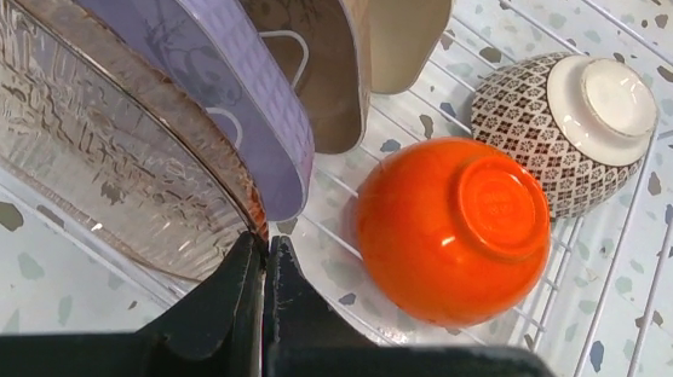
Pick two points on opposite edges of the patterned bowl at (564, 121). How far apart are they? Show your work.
True span ≈ 9.5 cm
Edge pixels: (516, 65), (627, 178)
Span in the image = sqrt((627 - 516)^2 + (178 - 65)^2) = 158 px
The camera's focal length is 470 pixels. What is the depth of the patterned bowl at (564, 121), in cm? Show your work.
Distance = focal length * true span / span in the image = 470 * 9.5 / 158 = 28.3 cm
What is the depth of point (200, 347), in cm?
6.8
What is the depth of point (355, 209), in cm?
27.8
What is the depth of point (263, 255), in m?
0.127
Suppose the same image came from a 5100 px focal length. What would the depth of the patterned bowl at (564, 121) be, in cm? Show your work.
Distance = focal length * true span / span in the image = 5100 * 9.5 / 158 = 306.6 cm
